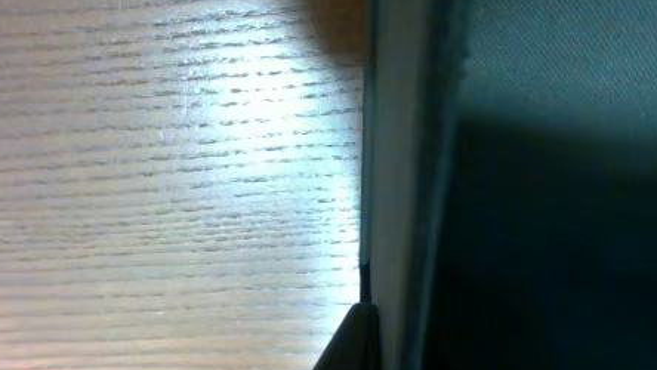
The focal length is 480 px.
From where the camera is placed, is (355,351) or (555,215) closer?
(355,351)

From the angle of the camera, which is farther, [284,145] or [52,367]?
[52,367]

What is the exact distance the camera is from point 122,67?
115 mm

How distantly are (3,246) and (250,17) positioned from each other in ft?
0.348

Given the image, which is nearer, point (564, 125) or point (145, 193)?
point (564, 125)

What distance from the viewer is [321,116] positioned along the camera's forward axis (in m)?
0.118

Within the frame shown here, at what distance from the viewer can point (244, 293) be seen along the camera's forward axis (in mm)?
159

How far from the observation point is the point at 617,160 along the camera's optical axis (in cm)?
12.1

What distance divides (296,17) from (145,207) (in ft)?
0.231

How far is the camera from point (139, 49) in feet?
0.365

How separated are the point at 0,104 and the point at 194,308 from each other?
81 mm

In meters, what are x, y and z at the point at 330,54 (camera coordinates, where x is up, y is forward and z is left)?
(0.030, 0.108, -0.001)

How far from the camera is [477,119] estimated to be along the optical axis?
116 millimetres

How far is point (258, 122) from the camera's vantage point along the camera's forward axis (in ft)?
0.395

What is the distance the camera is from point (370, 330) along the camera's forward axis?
84 millimetres

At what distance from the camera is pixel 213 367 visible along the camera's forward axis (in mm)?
184

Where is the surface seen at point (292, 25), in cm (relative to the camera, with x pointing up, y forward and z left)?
(3.5, 10.5, 0.8)

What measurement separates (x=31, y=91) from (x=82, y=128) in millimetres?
13

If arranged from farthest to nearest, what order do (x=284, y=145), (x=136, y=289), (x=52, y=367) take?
(x=52, y=367), (x=136, y=289), (x=284, y=145)

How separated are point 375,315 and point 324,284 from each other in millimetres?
66

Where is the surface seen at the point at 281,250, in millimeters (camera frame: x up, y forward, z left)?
(-19, 146, 13)

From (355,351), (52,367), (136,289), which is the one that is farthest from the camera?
(52,367)

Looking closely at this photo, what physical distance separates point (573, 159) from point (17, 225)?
0.156m
